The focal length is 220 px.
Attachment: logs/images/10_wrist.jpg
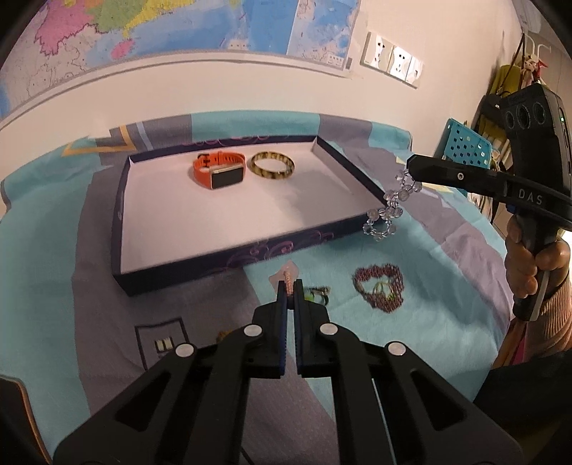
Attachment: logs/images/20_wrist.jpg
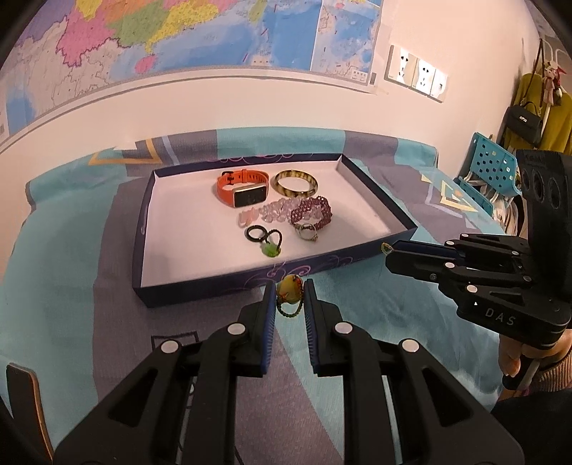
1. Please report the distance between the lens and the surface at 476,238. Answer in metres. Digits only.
0.135
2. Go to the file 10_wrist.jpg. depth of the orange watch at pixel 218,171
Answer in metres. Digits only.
0.228
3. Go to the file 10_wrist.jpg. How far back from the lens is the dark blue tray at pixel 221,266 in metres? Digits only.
0.168
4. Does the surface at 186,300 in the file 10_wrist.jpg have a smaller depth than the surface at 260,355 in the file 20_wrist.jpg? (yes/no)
No.
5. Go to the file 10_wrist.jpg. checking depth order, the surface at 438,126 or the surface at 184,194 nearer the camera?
surface at 184,194
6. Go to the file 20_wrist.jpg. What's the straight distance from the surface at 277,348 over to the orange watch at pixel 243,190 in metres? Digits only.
0.170
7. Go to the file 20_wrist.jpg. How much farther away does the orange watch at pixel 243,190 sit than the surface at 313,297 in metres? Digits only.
0.143
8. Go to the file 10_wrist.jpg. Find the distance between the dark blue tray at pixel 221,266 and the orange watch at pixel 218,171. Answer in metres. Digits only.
0.114
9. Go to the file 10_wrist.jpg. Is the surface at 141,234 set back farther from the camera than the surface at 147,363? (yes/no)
Yes.
